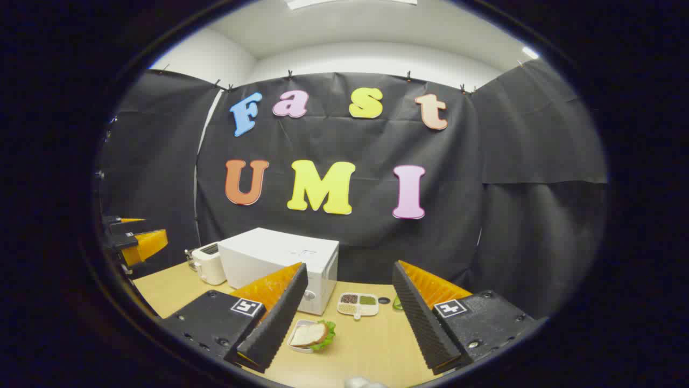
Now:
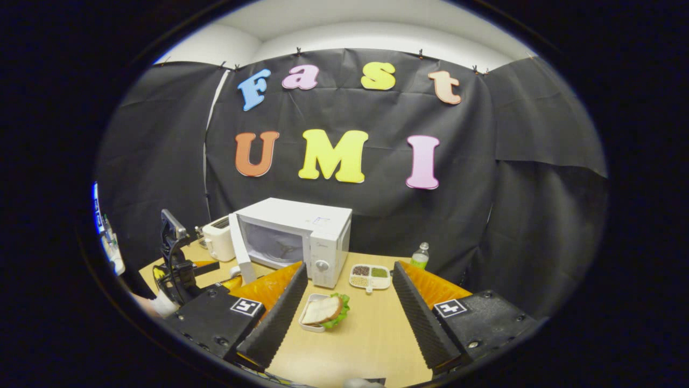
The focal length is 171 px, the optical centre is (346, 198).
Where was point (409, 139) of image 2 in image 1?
[395, 169]
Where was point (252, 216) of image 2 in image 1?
[238, 250]
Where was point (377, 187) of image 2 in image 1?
[364, 218]
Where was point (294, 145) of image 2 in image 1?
[283, 175]
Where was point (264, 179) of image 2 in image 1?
[253, 208]
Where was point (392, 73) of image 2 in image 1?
[379, 99]
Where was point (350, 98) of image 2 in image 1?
[338, 127]
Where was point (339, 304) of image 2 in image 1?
[325, 330]
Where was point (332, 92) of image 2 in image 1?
[321, 121]
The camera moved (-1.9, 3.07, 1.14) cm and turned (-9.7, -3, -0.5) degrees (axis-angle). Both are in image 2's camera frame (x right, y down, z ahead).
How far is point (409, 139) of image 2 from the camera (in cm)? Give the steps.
Same point in image 1: (395, 169)
Lens distortion: too large to triangulate
Depth ≈ 76.5 cm
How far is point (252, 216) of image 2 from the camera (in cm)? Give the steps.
Same point in image 1: (238, 250)
Lens distortion: too large to triangulate
Depth ≈ 54.2 cm
